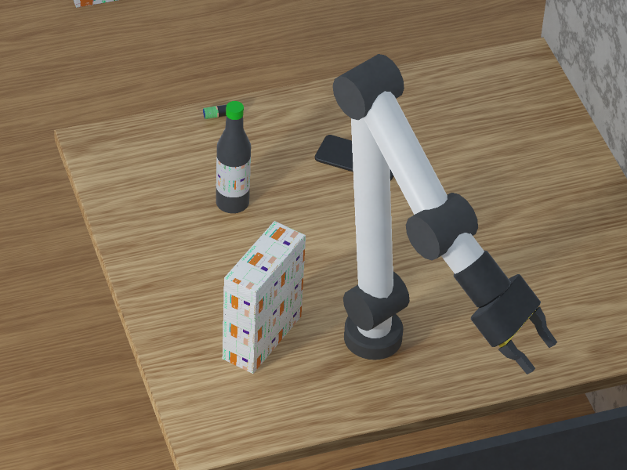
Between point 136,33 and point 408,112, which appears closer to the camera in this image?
point 408,112

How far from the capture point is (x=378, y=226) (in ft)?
13.13

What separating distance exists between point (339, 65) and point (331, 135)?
108.8 centimetres

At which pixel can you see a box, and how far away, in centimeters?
(263,297), 404.2 centimeters

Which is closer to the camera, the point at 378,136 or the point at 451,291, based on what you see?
the point at 378,136

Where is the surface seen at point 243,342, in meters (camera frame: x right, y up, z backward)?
(-0.117, -0.179, -4.105)

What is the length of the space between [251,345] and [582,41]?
949mm

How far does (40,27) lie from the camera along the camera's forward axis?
566.8 centimetres

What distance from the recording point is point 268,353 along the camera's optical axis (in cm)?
417.1

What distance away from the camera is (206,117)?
4570 mm

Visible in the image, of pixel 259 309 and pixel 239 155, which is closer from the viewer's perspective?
pixel 259 309

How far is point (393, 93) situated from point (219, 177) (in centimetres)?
60.8

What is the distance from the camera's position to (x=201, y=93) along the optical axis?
18.155ft

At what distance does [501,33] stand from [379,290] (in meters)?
1.76

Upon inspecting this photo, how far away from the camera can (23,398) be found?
192.41 inches

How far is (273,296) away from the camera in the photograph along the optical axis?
13.396 feet

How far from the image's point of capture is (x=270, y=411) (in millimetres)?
4090

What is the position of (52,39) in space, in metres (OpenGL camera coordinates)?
(-0.597, 0.446, -5.641)
